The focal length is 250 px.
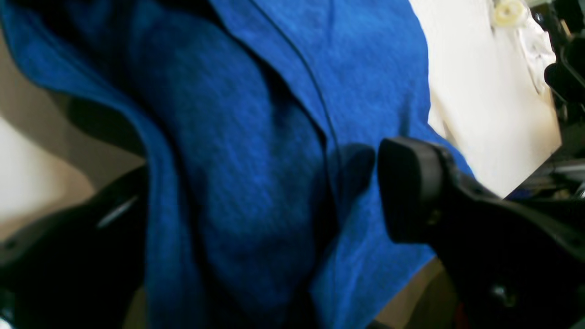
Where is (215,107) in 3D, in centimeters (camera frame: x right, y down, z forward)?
(-2.5, -1.9, 7.7)

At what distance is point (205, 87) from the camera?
0.077 m

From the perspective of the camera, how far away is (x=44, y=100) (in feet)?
0.292

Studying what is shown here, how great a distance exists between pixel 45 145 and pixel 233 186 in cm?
7.4

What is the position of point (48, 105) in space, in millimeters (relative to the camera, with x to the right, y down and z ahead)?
(-91, -23, 89)

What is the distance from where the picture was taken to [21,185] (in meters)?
0.083

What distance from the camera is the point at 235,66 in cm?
7.9

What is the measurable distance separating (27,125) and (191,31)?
0.225 ft

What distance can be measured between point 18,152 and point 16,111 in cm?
1.4

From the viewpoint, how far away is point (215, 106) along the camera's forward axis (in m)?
0.077

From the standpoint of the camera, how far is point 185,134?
0.239 ft

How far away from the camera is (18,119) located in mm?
84

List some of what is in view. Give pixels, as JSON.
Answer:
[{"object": "t-shirt", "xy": [255, 114]}]

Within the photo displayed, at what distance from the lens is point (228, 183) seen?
74 mm
